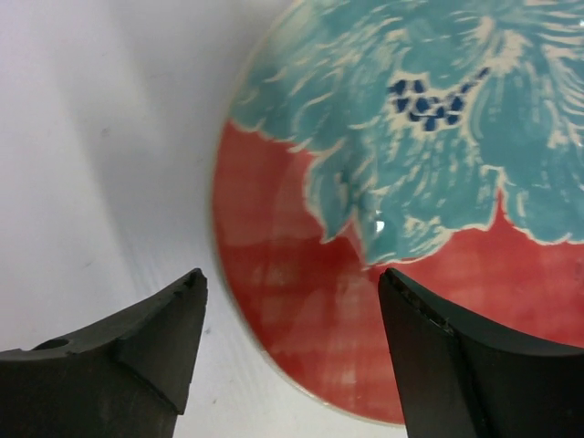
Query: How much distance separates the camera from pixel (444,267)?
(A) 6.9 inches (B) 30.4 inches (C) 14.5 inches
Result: (A) 6.9 inches
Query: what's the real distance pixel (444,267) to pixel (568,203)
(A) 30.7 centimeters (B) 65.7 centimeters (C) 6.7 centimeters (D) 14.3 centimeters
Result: (C) 6.7 centimeters
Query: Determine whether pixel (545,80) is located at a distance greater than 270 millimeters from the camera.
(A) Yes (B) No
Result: (B) No
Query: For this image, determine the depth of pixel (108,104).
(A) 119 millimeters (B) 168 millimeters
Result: (B) 168 millimeters
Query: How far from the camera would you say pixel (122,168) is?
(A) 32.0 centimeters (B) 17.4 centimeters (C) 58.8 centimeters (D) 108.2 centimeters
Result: (B) 17.4 centimeters
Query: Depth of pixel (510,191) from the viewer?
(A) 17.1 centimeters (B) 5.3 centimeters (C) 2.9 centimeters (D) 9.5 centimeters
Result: (A) 17.1 centimeters
